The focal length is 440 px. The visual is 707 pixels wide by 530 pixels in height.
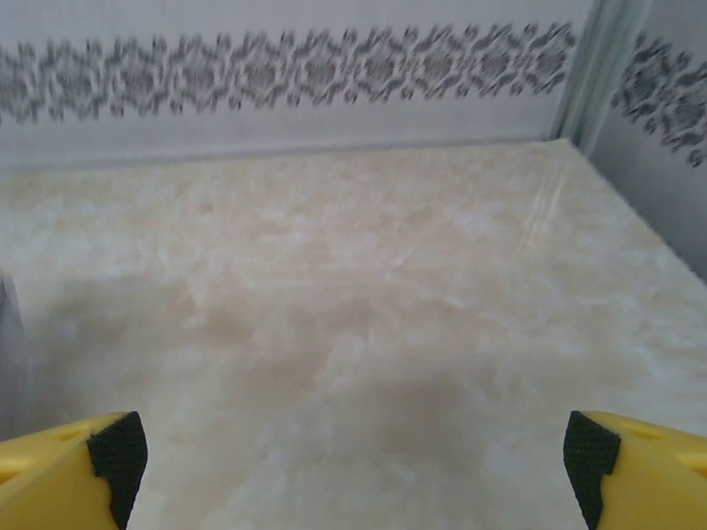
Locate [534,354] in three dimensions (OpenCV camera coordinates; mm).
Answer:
(111, 52, 267)

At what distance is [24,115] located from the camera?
0.43 m

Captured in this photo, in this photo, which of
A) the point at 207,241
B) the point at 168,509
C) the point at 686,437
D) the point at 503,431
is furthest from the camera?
the point at 207,241

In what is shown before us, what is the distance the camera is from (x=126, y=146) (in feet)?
1.52

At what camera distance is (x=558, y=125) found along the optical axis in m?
0.49

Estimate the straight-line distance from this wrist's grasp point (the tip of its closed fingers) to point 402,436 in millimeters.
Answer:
149

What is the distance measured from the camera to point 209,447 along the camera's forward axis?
0.23 meters

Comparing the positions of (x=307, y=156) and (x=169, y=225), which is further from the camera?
(x=307, y=156)

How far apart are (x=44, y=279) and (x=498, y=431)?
329mm

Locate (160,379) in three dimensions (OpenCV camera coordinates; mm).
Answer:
(-115, 65, 257)

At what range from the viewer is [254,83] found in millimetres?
436

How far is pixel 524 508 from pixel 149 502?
0.18 meters

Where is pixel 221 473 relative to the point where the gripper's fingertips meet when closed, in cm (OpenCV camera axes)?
(-6.7, 6.7, 12.3)

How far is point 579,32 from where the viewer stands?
17.11 inches

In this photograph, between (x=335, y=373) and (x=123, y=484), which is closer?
(x=123, y=484)

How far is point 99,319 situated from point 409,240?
0.23 metres

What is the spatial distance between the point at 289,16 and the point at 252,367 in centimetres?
32.4

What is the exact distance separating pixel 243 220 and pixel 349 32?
21.0cm

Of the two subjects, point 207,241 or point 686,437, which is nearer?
point 686,437

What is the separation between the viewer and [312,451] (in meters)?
0.23

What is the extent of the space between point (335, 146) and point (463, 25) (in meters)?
0.17

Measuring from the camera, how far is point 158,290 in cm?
31.0

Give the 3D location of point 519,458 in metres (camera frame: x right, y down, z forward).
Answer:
(0.085, 0.097, 0.220)

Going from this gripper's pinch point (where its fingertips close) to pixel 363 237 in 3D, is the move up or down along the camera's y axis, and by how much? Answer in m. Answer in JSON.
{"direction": "up", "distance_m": 0.061}

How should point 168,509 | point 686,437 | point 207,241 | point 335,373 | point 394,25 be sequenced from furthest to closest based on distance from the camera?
1. point 394,25
2. point 207,241
3. point 335,373
4. point 168,509
5. point 686,437

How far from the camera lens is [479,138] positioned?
0.49 metres

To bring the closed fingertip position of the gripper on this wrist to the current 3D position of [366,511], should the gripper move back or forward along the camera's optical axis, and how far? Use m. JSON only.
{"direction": "forward", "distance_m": 0.110}
